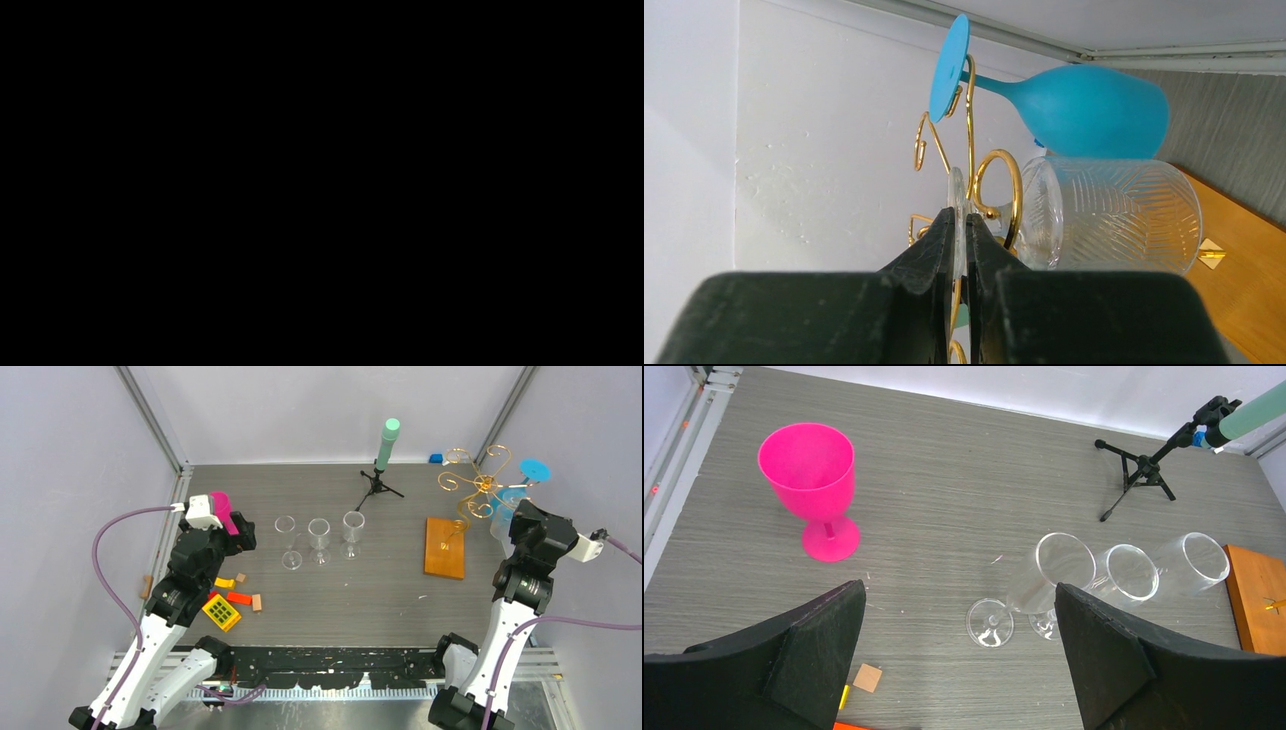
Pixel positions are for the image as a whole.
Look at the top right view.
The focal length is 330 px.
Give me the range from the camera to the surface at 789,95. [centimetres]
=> 54.2 cm.
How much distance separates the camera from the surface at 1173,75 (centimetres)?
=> 43.6 cm.
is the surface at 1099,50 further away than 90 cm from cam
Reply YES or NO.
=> NO.
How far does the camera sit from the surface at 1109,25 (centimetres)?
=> 46.1 cm.
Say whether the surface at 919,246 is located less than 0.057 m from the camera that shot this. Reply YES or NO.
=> NO.
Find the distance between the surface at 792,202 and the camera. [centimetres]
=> 60.3 cm.
